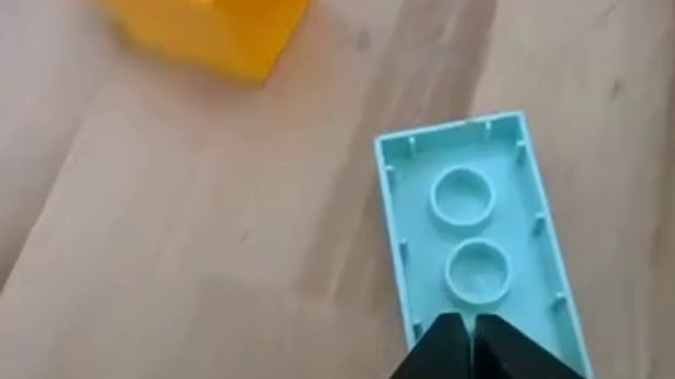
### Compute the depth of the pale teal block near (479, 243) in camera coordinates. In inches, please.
4.3

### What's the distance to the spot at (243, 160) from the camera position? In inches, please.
5.1

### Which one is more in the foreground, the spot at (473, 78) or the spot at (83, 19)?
spot at (473, 78)

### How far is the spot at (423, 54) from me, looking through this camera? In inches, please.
5.2

